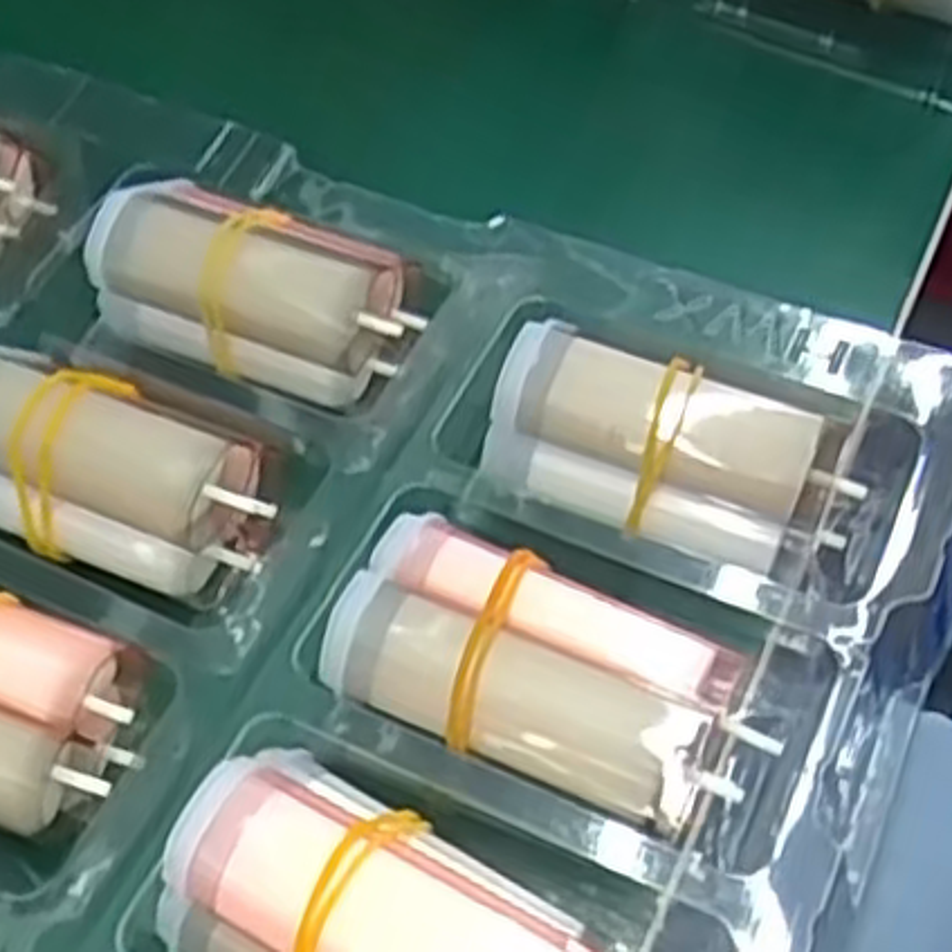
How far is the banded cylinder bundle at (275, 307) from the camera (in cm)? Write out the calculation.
Endpoints: (93, 218), (421, 331)
True span ≈ 7.3 cm
Span in pixels = sqrt((421 - 93)^2 + (331 - 218)^2) = 347 px
Focal length ≈ 1310 px
Depth = focal length * true span / span in pixels = 1310 * 7.3 / 347 = 27.6 cm
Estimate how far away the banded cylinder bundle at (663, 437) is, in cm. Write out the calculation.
Endpoints: (503, 361), (866, 495)
True span ≈ 7.3 cm
Span in pixels = sqrt((866 - 503)^2 + (495 - 361)^2) = 387 px
Depth = focal length * true span / span in pixels = 1310 * 7.3 / 387 = 24.7 cm
